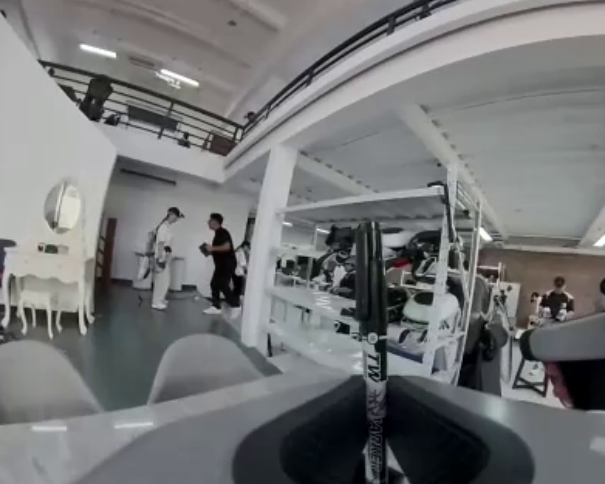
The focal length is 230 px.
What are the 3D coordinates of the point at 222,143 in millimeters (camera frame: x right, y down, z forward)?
(-1832, -2158, 5172)

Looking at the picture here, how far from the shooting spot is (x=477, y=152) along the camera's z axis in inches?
85.97

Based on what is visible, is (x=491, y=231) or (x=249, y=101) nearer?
(x=491, y=231)

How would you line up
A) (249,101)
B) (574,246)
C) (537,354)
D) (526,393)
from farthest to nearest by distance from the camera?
(249,101)
(574,246)
(526,393)
(537,354)

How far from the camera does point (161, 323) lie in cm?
320.6

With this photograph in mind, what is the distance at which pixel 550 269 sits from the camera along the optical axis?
348.3 cm

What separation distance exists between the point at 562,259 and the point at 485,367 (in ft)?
18.641

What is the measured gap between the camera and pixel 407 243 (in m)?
1.339

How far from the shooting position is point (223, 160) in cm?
496.4

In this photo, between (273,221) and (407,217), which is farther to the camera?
(273,221)

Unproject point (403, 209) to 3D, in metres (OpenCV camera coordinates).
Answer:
(0.750, -0.262, 1.658)

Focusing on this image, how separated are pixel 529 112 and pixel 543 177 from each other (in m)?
1.403

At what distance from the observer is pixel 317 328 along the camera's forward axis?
8.878ft

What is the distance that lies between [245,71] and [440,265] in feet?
25.250

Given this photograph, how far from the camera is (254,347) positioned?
266.9 centimetres

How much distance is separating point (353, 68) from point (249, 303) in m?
2.568

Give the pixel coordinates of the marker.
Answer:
(370, 368)

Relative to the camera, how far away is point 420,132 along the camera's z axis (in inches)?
76.78
